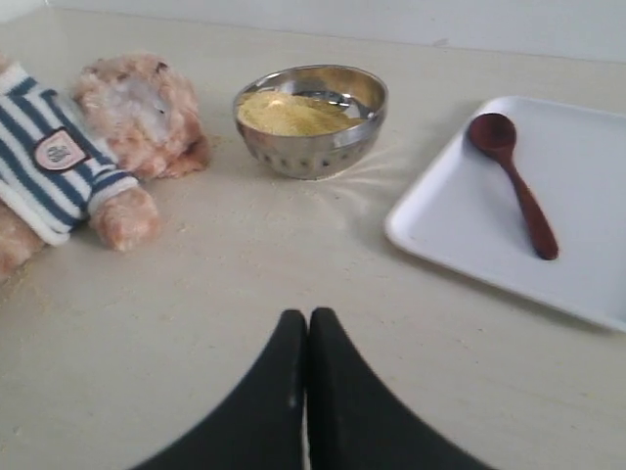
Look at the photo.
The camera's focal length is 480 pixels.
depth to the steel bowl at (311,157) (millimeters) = 393
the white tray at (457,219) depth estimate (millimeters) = 385
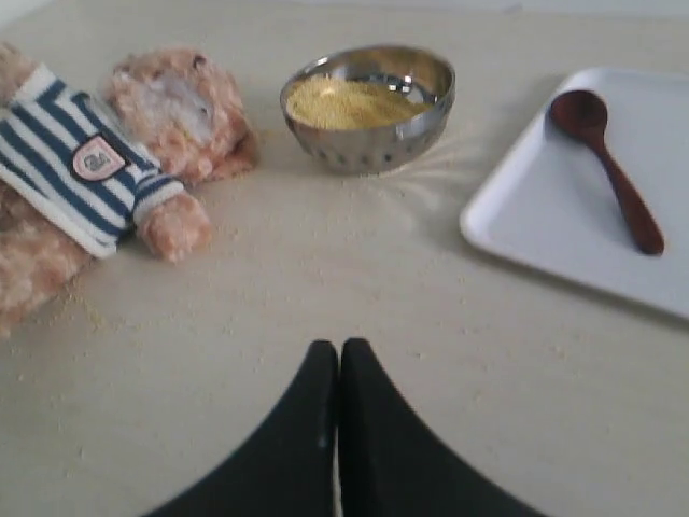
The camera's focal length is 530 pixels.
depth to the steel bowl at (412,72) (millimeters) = 450
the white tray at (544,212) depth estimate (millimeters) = 373
